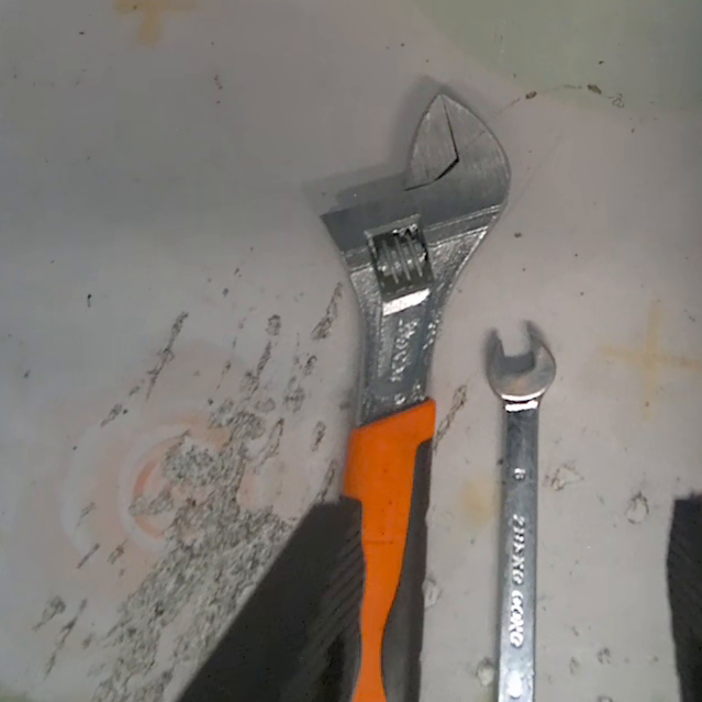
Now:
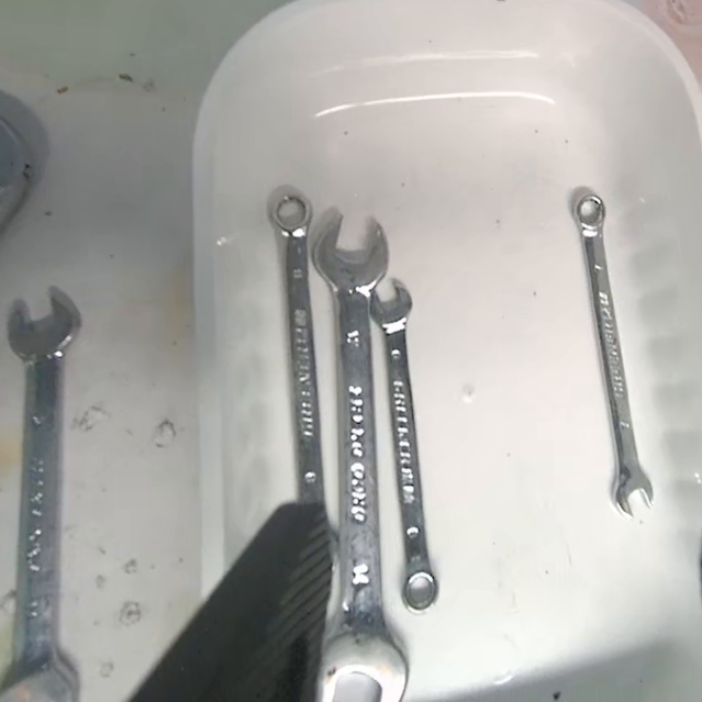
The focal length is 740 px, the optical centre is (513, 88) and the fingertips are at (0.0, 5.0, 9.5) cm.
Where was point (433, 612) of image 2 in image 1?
out of view
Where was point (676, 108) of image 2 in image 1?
out of view
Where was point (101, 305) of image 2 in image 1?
[573, 350]
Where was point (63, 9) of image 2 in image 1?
[528, 1]
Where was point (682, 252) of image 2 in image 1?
out of view
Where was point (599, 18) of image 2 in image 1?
out of view
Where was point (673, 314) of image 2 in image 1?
out of view
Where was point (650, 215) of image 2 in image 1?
out of view
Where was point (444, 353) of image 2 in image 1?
out of view
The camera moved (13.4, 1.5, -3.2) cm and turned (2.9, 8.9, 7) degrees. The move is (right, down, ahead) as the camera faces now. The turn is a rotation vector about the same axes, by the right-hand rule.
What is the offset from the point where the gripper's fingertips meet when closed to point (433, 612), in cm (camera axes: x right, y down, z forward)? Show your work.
Match in image 1: out of view, so can't triangulate
Depth by eye ≈ 24.7 cm
Right of the camera ≈ -2.6 cm
Down from the camera ≈ 16.3 cm
Offset = (right, down, depth) - fingertips = (-2.6, 16.3, 24.7) - (0.0, 5.0, 9.5) = (-2.6, 11.3, 15.2) cm
Between the fingers? no
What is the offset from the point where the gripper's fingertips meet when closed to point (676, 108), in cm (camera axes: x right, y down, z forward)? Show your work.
Match in image 1: out of view, so can't triangulate
Depth by eye ≈ 26.3 cm
Right of the camera = (x - centre x) * depth / focal length = (676 - 513) * 26.3 / 740 = 5.8 cm
Down from the camera = (y - centre y) * depth / focal length = (108 - 88) * 26.3 / 740 = 0.7 cm
Offset = (right, down, depth) - fingertips = (5.8, 0.7, 26.3) - (0.0, 5.0, 9.5) = (5.8, -4.3, 16.8) cm
Between the fingers? no
